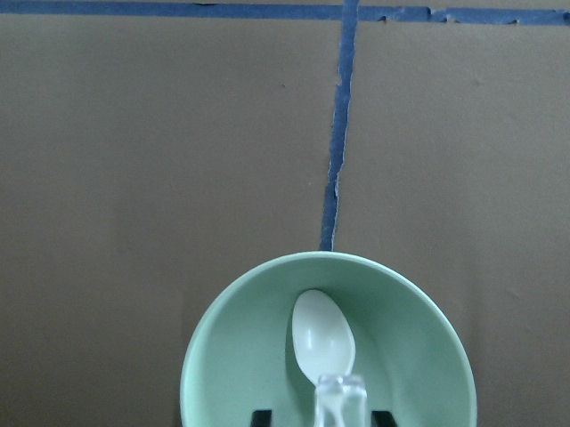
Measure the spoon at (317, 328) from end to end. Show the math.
Real size ≈ 4.5 cm
Edge pixels: (304, 292), (334, 373)
Size in the image = √((334 − 304)² + (373 − 292)²) = 86 px
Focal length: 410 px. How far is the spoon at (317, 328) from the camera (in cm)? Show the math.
Distance from the camera = focal length × real size ÷ size in the image = 410 × 4.5 ÷ 86 = 21.5 cm
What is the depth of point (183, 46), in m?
0.274
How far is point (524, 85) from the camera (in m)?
0.243
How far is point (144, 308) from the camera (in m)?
0.263
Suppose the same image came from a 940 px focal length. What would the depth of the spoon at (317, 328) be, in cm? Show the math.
Distance from the camera = focal length × real size ÷ size in the image = 940 × 4.5 ÷ 86 = 49.2 cm
